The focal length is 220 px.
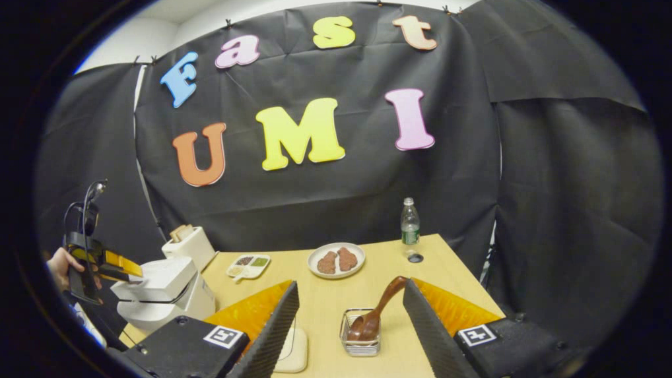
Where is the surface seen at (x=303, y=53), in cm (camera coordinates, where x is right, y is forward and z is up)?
(-16.2, 81.1, 73.7)

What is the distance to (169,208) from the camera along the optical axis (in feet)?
2.865

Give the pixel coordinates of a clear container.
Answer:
[294,349]

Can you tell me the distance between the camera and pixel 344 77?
838 millimetres

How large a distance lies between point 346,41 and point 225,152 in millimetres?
838

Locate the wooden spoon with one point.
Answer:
[373, 317]

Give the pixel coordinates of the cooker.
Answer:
[165,285]

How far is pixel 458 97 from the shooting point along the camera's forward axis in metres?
0.795

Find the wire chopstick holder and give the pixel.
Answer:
(360,346)

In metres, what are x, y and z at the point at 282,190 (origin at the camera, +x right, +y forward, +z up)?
(-0.232, 0.908, -0.008)

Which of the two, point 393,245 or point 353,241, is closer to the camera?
point 393,245

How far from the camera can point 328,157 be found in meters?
0.890

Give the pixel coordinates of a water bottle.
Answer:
[409, 223]

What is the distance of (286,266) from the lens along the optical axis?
0.727 m

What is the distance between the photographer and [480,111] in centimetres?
78.7

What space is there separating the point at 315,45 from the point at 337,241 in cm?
107.2

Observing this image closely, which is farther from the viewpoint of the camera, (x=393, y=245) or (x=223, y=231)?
(x=223, y=231)

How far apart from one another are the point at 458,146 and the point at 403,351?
914mm

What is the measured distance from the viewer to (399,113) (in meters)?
0.833

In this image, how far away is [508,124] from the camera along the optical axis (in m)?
0.689

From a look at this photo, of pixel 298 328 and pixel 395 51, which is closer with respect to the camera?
pixel 298 328

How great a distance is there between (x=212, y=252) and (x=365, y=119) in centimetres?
96.3
